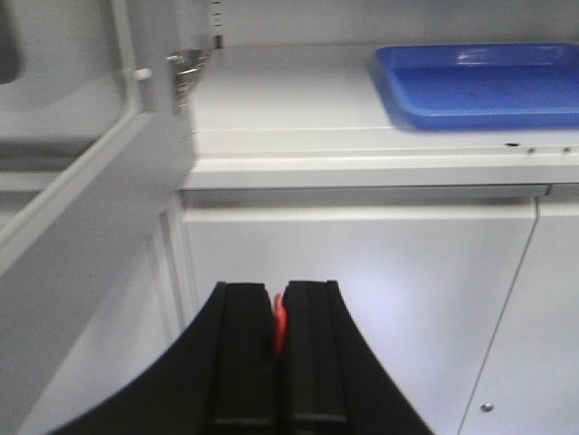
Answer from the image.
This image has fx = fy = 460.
Operator: Please determine whether the red spoon at pixel 279,328 is closer to the camera than the point at 538,236. (Y/N)
Robot: Y.
Operator: What is the true 3D distance from the red spoon at pixel 279,328 to the point at 395,268?
Robot: That's roughly 52 cm.
Operator: Camera-to-point at 395,268 range?
Robot: Close to 60 cm.
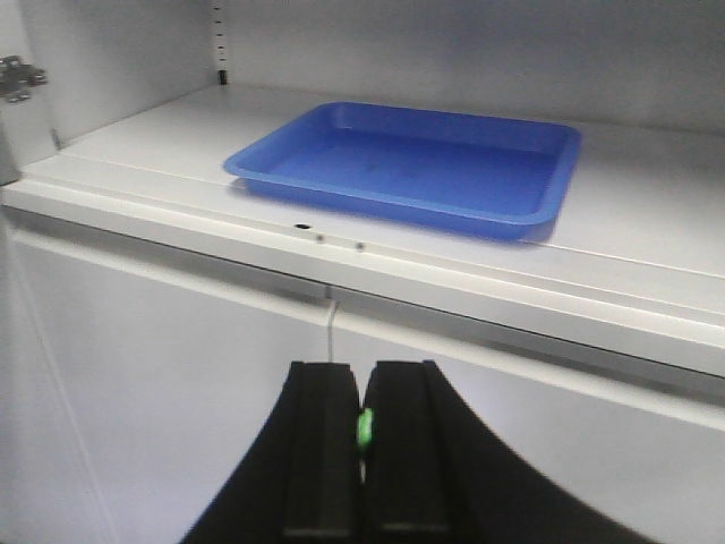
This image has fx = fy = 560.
Operator: Please determine whether the point at 290,413 is closer to the camera than the blue tray at pixel 407,170. (Y/N)
Robot: Y.
Operator: What is the true 3D distance from the green spoon at pixel 366,427 to the blue tray at pixel 407,170?
Robot: That's roughly 53 cm.
Operator: Camera-to-green spoon at pixel 366,427 range?
Robot: Close to 10 cm.
